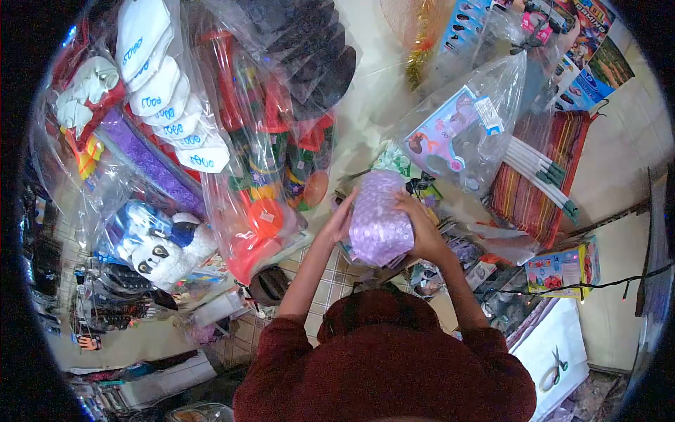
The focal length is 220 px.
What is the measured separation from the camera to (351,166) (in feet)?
2.681

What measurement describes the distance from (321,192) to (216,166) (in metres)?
0.255

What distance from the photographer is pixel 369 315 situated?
50.2 centimetres

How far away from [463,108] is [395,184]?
0.232 meters

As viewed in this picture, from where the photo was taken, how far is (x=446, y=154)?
40.1 centimetres

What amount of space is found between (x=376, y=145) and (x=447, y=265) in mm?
536

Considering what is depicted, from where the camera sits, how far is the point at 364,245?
38.6 centimetres

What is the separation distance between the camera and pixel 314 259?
0.440 meters

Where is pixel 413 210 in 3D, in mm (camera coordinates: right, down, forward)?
(109, 2, 373)

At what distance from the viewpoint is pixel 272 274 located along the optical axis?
1.279 meters

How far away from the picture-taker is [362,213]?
40.8 cm

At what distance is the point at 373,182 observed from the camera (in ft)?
1.660

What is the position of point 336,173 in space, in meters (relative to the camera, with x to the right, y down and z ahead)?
(-0.060, -0.135, 0.807)

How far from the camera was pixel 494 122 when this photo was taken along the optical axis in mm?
281

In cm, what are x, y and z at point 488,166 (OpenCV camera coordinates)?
(27.0, -8.4, 36.0)
